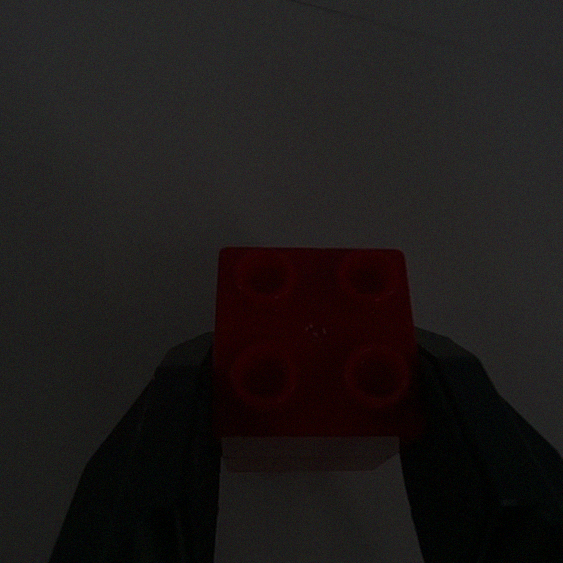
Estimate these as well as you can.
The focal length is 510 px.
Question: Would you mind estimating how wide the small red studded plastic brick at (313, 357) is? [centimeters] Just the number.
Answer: 3.1

